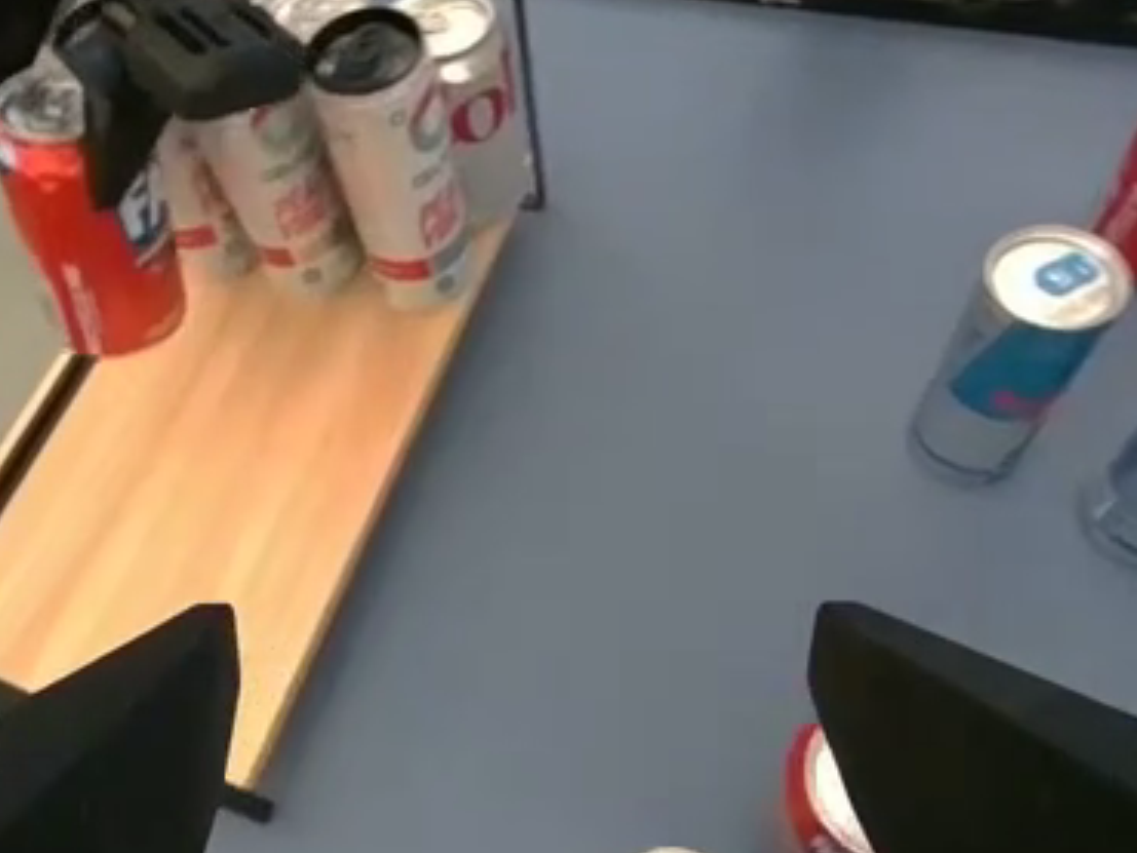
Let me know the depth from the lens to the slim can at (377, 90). 16.9 in
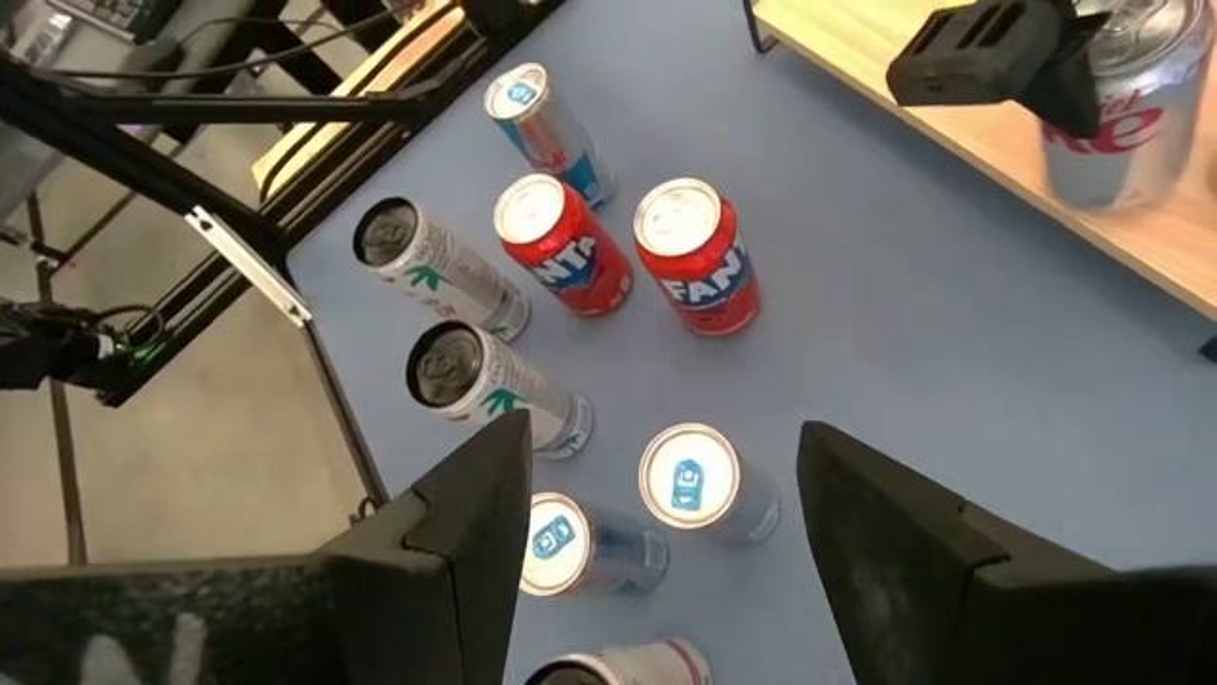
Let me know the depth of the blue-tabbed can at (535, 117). 17.7 in
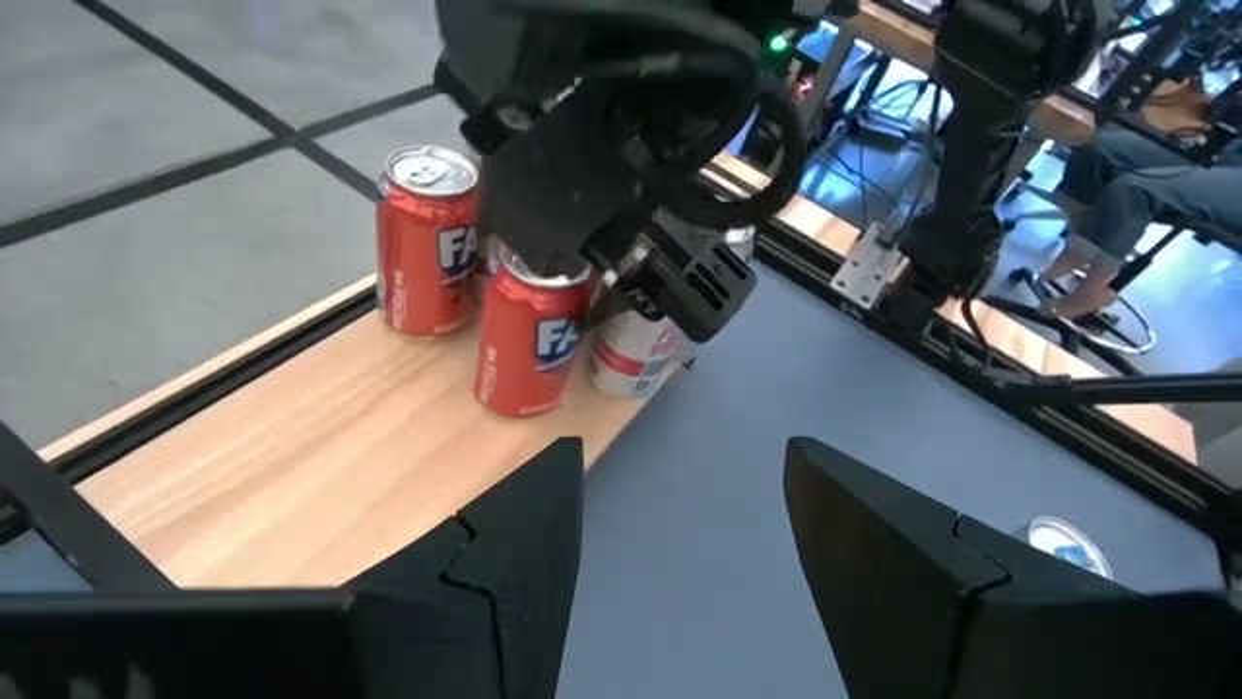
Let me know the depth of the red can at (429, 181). 15.1 in
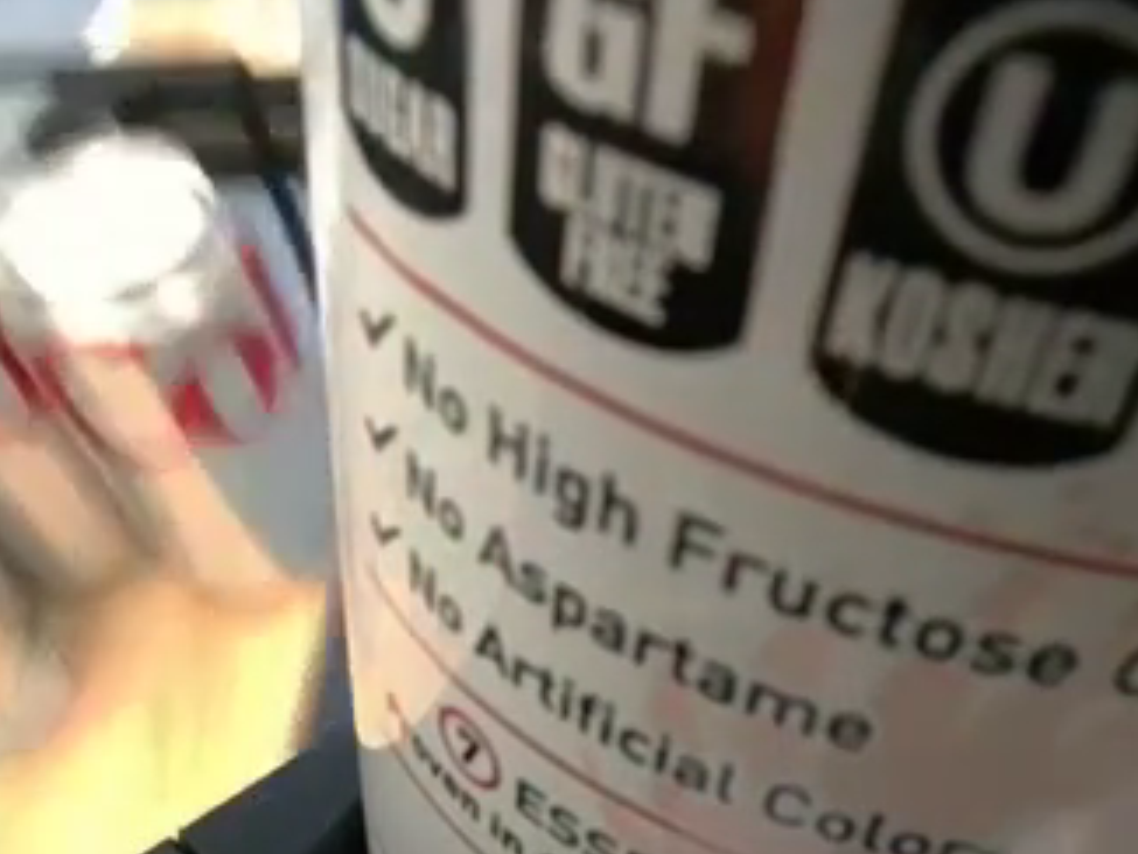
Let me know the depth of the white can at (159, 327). 10.9 in
